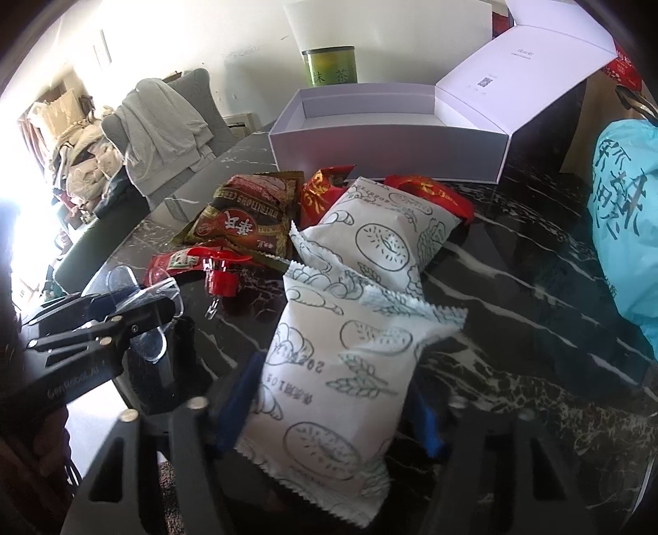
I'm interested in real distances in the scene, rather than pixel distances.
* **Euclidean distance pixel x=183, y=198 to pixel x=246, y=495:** 31.0 centimeters
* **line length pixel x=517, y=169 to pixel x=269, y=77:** 81.0 centimeters
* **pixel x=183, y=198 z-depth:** 26.6 centimeters
